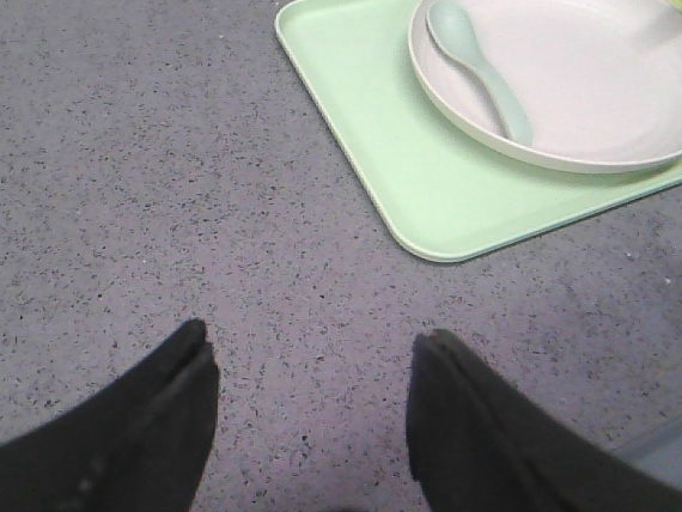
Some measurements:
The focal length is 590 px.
How far is the spot at pixel x=188, y=192 from the spot at pixel x=281, y=30, in mm? Digits only.
Answer: 170
How far is the spot at pixel x=445, y=26 from the spot at pixel x=271, y=492, in mm? Digits only.
Answer: 352
How far is the spot at pixel x=304, y=285 from the spot at pixel x=156, y=38, in mm? Digits only.
Answer: 253
